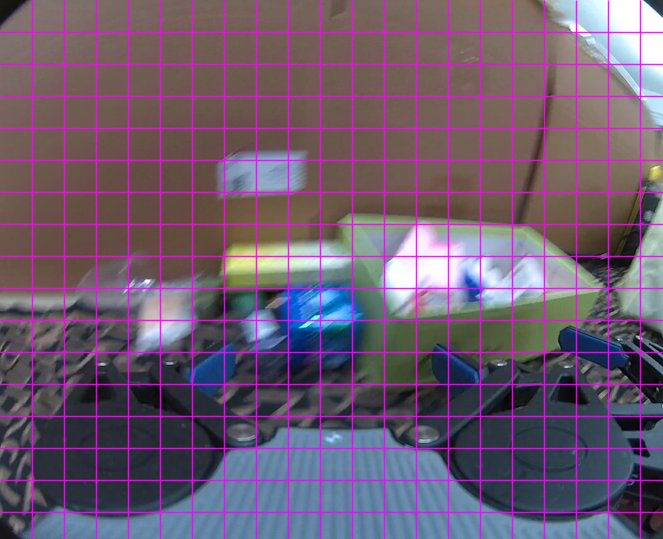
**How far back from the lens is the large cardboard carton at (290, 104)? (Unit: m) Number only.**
0.259

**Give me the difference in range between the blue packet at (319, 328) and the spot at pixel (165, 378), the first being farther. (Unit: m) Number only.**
0.145

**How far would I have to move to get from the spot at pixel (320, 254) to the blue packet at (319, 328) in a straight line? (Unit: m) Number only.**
0.106

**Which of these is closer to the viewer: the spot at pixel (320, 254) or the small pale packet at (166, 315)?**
small pale packet at (166, 315)

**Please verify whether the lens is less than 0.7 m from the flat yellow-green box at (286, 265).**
yep

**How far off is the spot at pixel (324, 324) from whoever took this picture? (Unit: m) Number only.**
0.228

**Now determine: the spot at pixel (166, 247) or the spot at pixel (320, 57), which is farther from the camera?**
spot at pixel (166, 247)

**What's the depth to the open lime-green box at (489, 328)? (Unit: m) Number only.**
0.219

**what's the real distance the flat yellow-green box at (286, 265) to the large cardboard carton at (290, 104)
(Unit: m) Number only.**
0.154

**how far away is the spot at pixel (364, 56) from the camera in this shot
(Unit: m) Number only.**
0.248

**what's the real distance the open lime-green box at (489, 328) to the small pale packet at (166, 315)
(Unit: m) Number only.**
0.285

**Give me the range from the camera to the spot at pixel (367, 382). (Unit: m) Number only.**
0.246

